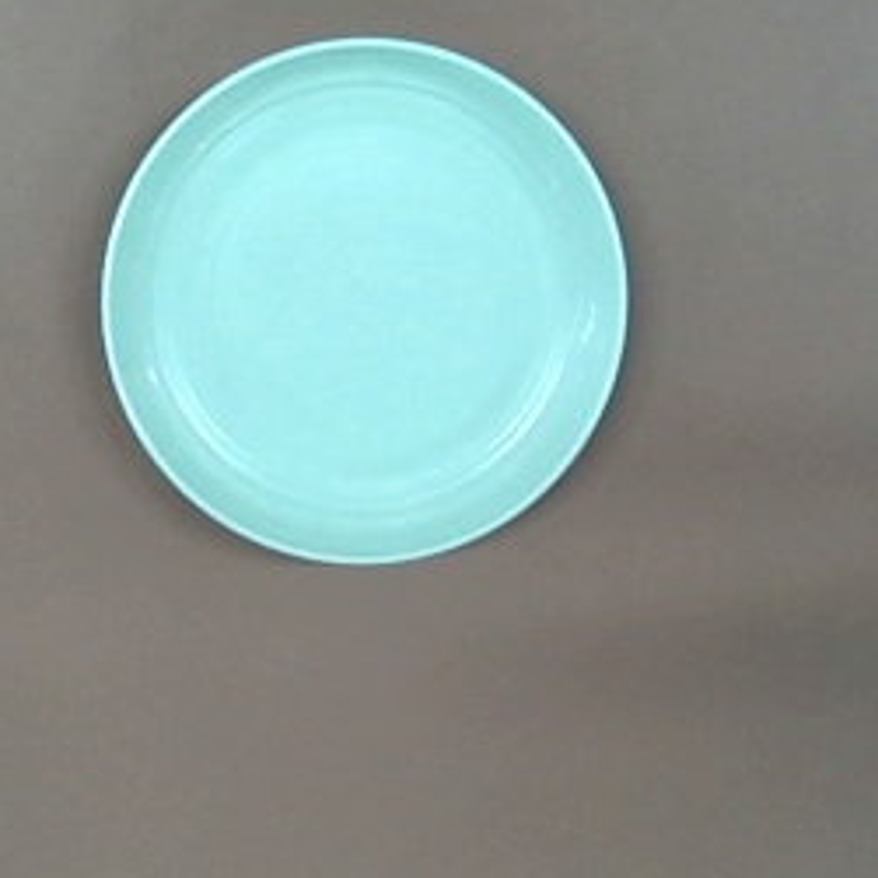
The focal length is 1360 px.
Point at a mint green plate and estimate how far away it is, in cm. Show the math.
Pixel: (365, 299)
Edges: (103, 302), (627, 302)
Apparent size = 627 - 103 = 524 px
Physical size ~ 19.8 cm
Depth = focal length * physical size / apparent size = 1360 * 19.8 / 524 = 51.4 cm
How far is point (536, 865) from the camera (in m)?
0.588
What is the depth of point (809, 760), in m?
0.576
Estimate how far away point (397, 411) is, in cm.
54.1
